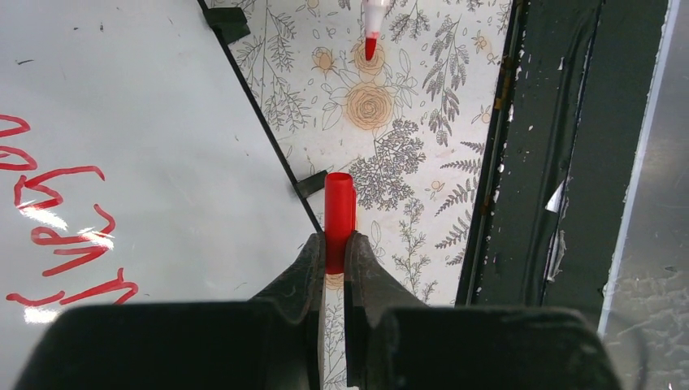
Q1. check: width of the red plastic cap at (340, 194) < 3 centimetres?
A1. yes

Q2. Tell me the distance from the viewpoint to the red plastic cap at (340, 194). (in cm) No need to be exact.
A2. roughly 13 centimetres

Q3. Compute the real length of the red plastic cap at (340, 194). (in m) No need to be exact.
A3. roughly 0.04 metres

